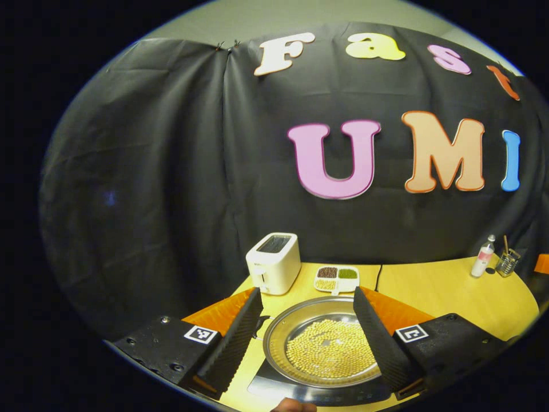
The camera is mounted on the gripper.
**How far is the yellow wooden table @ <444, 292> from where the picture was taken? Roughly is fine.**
Approximately 13 inches

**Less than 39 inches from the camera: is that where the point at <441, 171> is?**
Yes

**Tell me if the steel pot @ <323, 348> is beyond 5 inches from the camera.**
Yes

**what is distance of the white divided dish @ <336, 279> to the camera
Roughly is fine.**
Approximately 22 inches

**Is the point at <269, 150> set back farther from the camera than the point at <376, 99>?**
Yes

